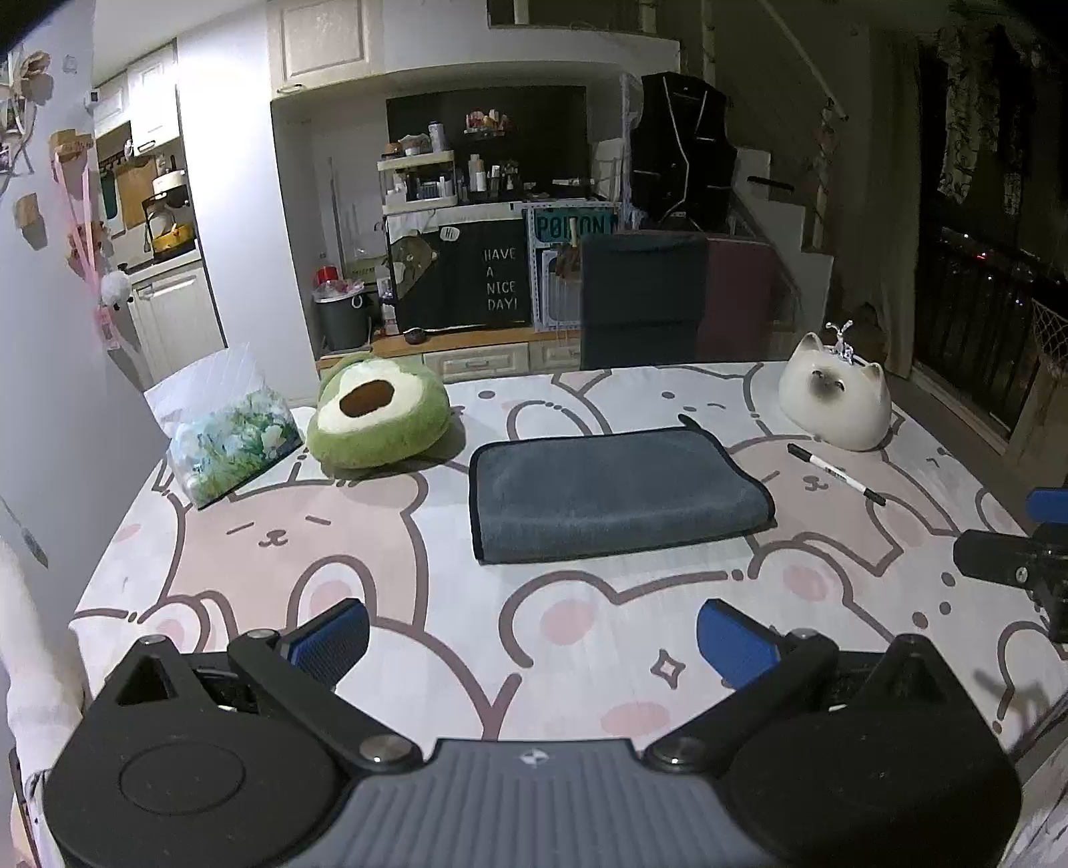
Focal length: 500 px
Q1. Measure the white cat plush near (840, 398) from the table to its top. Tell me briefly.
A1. It stands 101 mm high.

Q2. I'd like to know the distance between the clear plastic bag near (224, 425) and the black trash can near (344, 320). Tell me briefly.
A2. approx 1733 mm

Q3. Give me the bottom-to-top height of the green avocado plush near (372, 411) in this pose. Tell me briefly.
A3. It stands 89 mm high.

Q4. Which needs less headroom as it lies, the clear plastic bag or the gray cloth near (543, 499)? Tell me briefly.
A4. The gray cloth is less tall.

